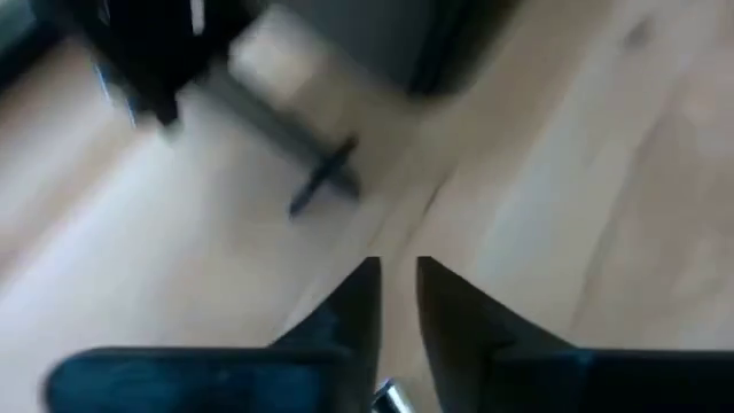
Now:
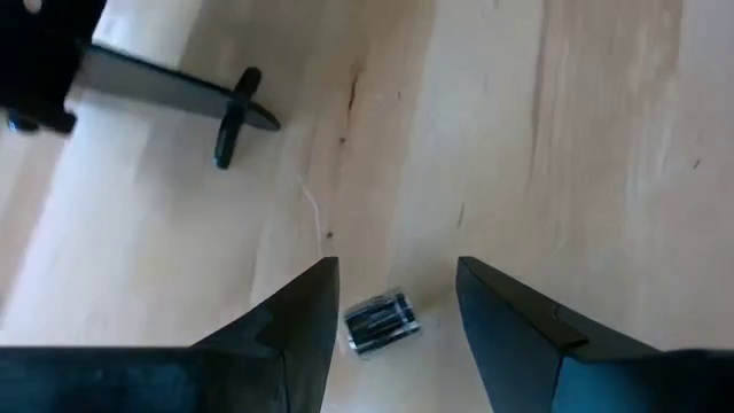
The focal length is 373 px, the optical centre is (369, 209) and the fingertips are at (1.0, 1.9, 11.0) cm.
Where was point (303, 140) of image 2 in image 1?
[375, 219]
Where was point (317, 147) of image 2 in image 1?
[385, 231]
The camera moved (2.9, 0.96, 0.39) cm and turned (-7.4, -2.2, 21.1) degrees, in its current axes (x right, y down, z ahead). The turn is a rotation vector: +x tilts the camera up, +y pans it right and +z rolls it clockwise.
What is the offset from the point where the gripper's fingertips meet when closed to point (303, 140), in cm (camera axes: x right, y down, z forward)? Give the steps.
In image 1: (375, 219)
Lens distortion: small
Without the rotation = (375, 219) rotated by (7.4, 2.2, -21.1) degrees = (384, 166)
Shift in x = 384 - 303 = 81 px
Pixels from centre = 384 - 369 = 15 px
Depth = (focal length * move right - pixels from centre * move ahead) / shift = (373 * 2.9 - 15 * 0.39) / 81 = (1081.7 - 5.85) / 81 = 1075.85 / 81 = 13.3 cm
Right of the camera = (x - centre x) * depth / focal length = (303 - 369) * 13.3 / 373 = -2.4 cm
Down from the camera = (y - centre y) * depth / focal length = (140 - 209) * 13.3 / 373 = -2.5 cm
Offset = (right, down, depth) - fingertips = (-2.4, -2.5, 13.3) - (1.0, 1.9, 11.0) = (-3.4, -4.4, 2.3) cm
Between the fingers? no
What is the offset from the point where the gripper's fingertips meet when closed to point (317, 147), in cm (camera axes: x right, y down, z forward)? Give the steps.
In image 1: (385, 231)
Lens distortion: small
Without the rotation = (385, 231) rotated by (7.4, 2.2, -21.1) degrees = (397, 174)
Shift in x = 397 - 317 = 80 px
Pixels from centre = 397 - 369 = 28 px
Depth = (focal length * move right - pixels from centre * move ahead) / shift = (373 * 2.9 - 28 * 0.39) / 80 = (1081.7 - 10.92) / 80 = 1070.78 / 80 = 13.4 cm
Right of the camera = (x - centre x) * depth / focal length = (317 - 369) * 13.4 / 373 = -1.9 cm
Down from the camera = (y - centre y) * depth / focal length = (147 - 209) * 13.4 / 373 = -2.2 cm
Offset = (right, down, depth) - fingertips = (-1.9, -2.2, 13.4) - (1.0, 1.9, 11.0) = (-2.9, -4.1, 2.4) cm
Between the fingers? no
